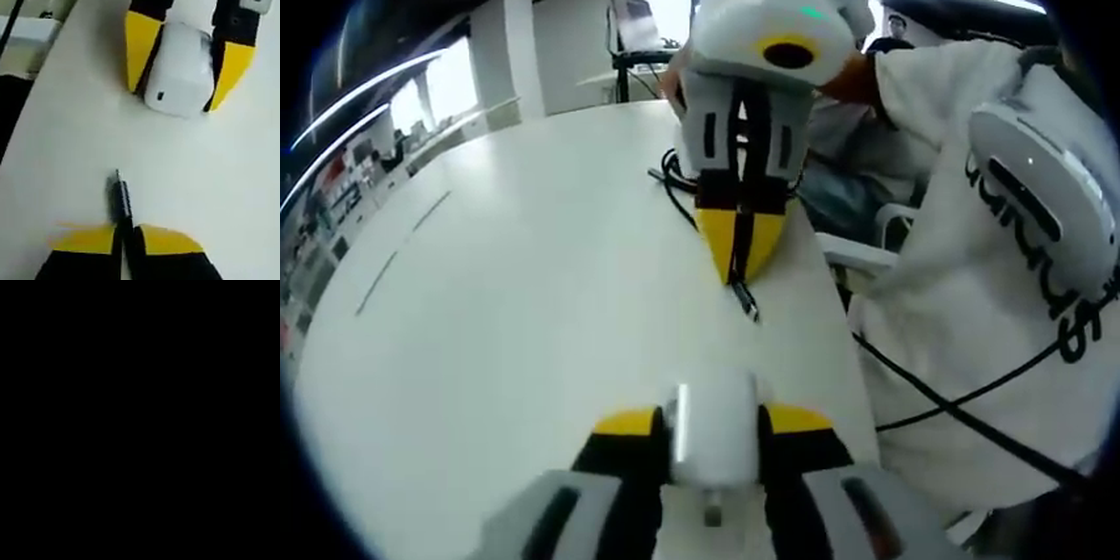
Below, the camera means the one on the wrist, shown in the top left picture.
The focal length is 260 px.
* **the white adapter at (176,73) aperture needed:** 36 millimeters
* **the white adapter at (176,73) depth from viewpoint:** 139 millimeters
